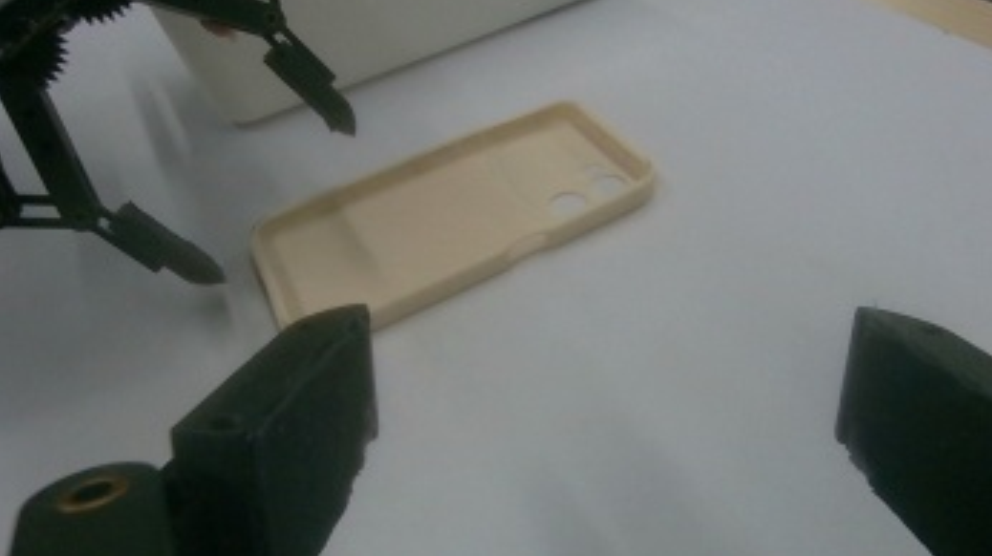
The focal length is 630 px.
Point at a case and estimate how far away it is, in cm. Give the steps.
Position in the image: (451, 213)
Edges: (268, 294), (632, 149)
Apparent size = √((632 - 268)² + (294 - 149)²) = 392 px
Physical size ≈ 17.1 cm
Distance from the camera = focal length · physical size / apparent size = 630 · 17.1 / 392 = 27.5 cm
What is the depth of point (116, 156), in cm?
33.0
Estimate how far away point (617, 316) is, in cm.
23.5
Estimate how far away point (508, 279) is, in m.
0.251
